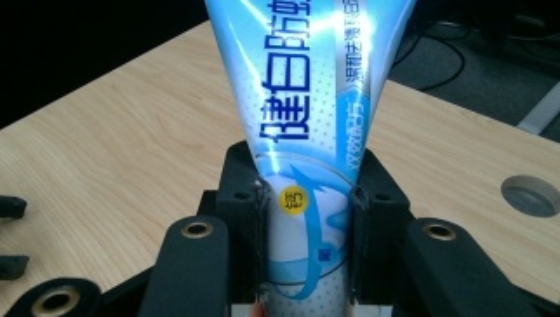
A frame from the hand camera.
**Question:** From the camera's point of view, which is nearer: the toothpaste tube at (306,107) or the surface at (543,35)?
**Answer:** the toothpaste tube at (306,107)

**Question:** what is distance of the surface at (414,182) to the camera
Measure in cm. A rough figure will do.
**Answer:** 37 cm

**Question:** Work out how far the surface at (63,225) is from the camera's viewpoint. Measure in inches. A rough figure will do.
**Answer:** 15 in

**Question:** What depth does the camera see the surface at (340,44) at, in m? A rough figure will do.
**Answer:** 0.09 m

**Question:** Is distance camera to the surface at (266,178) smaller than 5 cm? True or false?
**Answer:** false

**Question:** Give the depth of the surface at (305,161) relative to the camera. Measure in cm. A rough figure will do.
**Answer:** 9 cm

